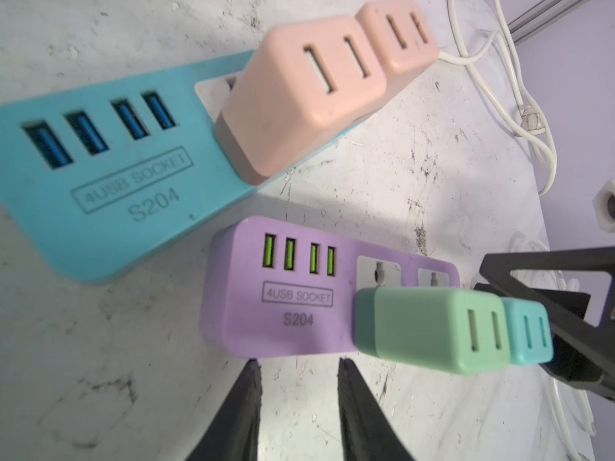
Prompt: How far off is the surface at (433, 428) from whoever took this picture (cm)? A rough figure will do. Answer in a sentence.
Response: Relative to the camera, the surface at (433, 428) sits at a depth of 18 centimetres.

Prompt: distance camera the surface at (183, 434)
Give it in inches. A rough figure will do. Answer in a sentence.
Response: The surface at (183, 434) appears at a camera distance of 4 inches.

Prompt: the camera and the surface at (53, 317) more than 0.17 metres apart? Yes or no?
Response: No.

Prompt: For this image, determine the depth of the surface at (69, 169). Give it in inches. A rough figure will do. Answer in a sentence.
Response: The distance from the camera to the surface at (69, 169) is 3 inches.

